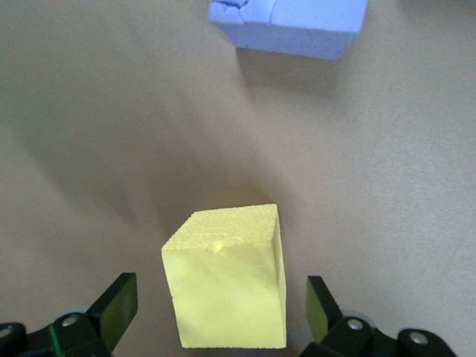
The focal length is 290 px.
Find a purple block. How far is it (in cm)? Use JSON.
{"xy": [289, 25], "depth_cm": 11.5}
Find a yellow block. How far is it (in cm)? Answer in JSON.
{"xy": [227, 286], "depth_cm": 14.7}
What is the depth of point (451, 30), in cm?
15.5
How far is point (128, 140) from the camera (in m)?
0.199
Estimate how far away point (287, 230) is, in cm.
19.6
